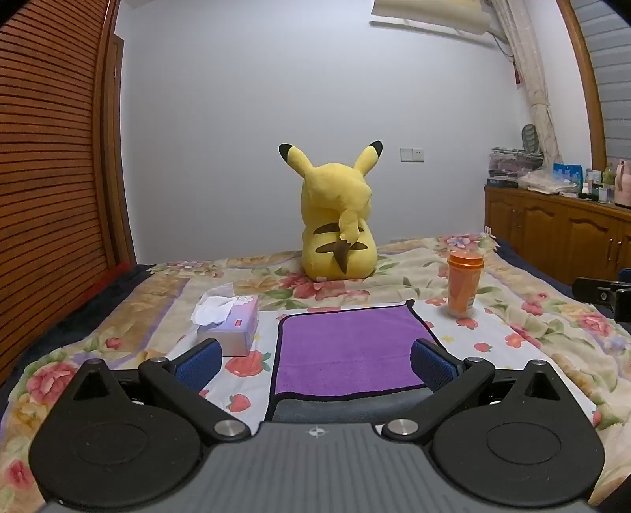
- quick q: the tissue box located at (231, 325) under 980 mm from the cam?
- yes
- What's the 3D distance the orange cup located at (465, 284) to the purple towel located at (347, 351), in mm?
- The distance is about 277 mm.
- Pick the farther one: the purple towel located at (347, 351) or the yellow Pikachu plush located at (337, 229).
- The more distant is the yellow Pikachu plush.
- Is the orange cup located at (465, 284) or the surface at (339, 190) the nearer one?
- Going with the orange cup located at (465, 284).
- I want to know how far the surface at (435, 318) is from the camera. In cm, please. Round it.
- 59 cm from the camera.
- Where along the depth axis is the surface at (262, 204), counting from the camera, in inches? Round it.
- Maybe 70 in.
